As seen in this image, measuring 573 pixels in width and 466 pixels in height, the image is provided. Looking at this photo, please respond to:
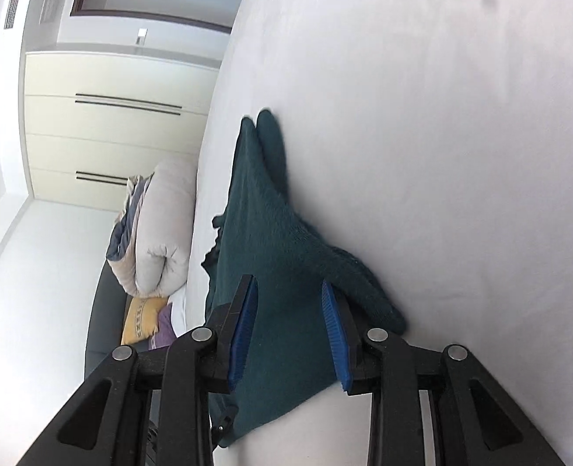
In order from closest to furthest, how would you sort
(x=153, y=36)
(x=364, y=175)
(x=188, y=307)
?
1. (x=364, y=175)
2. (x=188, y=307)
3. (x=153, y=36)

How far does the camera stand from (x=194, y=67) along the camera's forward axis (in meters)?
1.904

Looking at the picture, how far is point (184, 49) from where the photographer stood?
198.5 centimetres

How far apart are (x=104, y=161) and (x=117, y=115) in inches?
19.15

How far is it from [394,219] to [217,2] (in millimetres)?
3166

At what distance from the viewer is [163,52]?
73.63 inches

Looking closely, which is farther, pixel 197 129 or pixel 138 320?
pixel 197 129

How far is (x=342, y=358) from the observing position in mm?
76

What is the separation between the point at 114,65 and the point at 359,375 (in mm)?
2593

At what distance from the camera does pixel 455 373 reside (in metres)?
0.057

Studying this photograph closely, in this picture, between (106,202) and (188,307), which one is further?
(106,202)

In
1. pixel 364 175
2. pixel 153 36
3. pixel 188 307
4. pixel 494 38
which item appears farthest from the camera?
pixel 153 36

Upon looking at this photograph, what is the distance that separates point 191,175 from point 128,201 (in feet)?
1.562

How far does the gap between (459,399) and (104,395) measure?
0.307 ft

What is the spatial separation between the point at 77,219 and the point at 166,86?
1.631 m

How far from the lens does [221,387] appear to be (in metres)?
0.066

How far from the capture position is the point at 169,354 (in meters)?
0.067

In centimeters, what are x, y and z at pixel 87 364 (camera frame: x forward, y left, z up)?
(146.1, 148.6, -99.9)

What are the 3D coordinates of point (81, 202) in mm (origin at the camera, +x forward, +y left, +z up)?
(2320, 2214, 289)

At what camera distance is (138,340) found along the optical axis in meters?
1.527

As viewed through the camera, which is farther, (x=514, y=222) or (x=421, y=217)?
(x=421, y=217)

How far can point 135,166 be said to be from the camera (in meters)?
2.325

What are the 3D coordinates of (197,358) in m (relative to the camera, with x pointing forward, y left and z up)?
(0.070, 0.026, -0.036)
